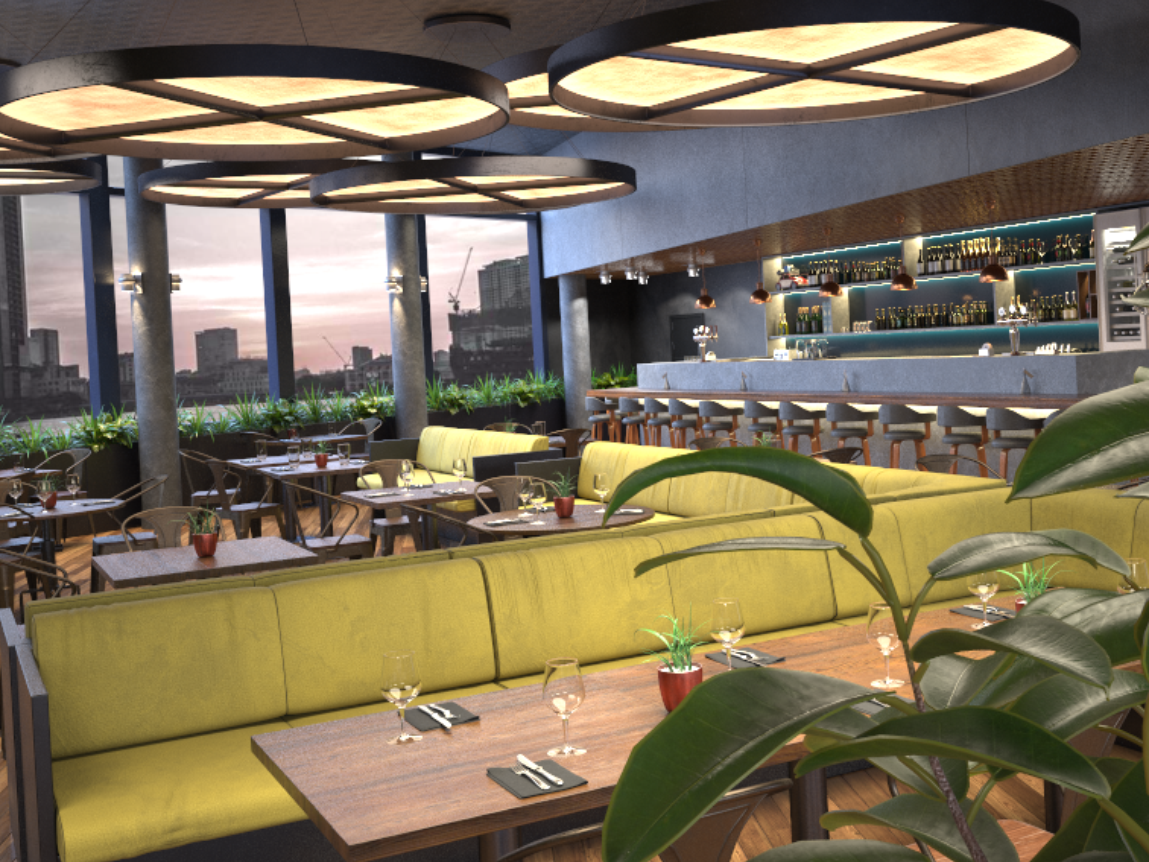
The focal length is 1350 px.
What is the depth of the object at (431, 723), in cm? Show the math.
Opposite edges: (404, 720), (471, 712)
Real size ≈ 16.9 cm
Size in the image = √((471 - 404)² + (720 - 712)²) = 67 px
Distance from the camera = focal length · real size / size in the image = 1350 · 16.9 / 67 = 340.5 cm
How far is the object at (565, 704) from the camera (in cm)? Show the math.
Opposite edges: (563, 657), (564, 755)
Real size ≈ 22.1 cm
Size in the image = √((564 - 563)² + (755 - 657)²) = 98 px
Distance from the camera = focal length · real size / size in the image = 1350 · 22.1 / 98 = 304.4 cm
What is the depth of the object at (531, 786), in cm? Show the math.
Opposite edges: (487, 771), (585, 782)
Real size ≈ 21.3 cm
Size in the image = √((585 - 487)² + (782 - 771)²) = 99 px
Distance from the camera = focal length · real size / size in the image = 1350 · 21.3 / 99 = 290.5 cm
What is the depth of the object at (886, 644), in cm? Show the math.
Opposite edges: (879, 602), (887, 690)
Real size ≈ 22.7 cm
Size in the image = √((887 - 879)² + (690 - 602)²) = 88 px
Distance from the camera = focal length · real size / size in the image = 1350 · 22.7 / 88 = 348.2 cm
